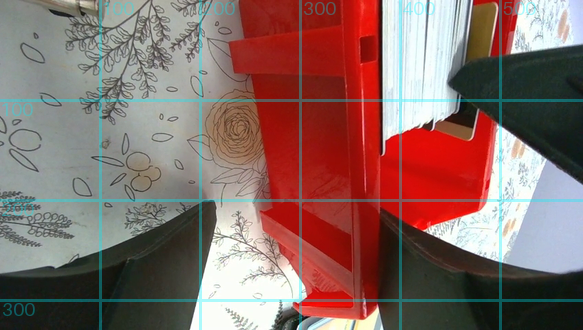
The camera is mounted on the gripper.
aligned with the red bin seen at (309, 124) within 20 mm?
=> No.
